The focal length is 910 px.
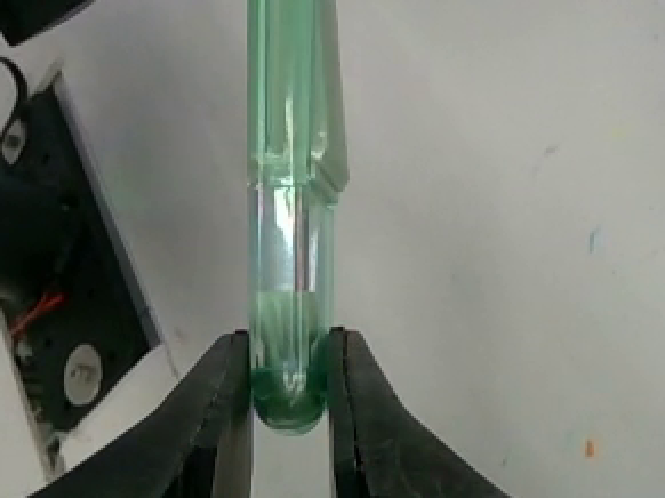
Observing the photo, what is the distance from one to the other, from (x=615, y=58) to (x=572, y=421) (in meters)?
0.117

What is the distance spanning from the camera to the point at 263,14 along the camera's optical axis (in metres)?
0.141

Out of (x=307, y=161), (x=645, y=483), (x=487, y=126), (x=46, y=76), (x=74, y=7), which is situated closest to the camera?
(x=307, y=161)

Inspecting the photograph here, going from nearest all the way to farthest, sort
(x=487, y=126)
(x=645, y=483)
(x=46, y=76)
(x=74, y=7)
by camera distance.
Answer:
(x=74, y=7), (x=645, y=483), (x=487, y=126), (x=46, y=76)

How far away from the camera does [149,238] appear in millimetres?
436

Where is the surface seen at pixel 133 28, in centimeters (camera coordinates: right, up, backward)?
(-10.7, 11.9, -48.3)

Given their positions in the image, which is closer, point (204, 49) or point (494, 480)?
point (494, 480)

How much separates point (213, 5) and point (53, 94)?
0.434 feet

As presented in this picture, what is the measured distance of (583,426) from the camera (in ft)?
0.904

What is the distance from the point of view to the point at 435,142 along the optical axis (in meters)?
0.335

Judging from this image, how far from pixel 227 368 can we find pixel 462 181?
0.212 meters

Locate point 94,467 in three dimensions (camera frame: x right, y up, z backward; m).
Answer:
(-0.024, -0.022, -0.091)

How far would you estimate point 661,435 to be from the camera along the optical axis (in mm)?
259

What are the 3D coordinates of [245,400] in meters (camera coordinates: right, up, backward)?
(-0.012, -0.021, -0.123)

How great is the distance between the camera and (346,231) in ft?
1.162

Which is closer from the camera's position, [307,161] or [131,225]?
[307,161]

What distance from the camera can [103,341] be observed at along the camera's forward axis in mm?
432

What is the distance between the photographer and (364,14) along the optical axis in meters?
0.372

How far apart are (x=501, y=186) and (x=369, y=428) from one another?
0.222 metres

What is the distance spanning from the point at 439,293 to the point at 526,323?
3.7 cm

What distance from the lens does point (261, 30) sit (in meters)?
0.141

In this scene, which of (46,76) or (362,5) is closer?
(362,5)

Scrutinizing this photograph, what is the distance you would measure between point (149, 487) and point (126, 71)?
422 mm
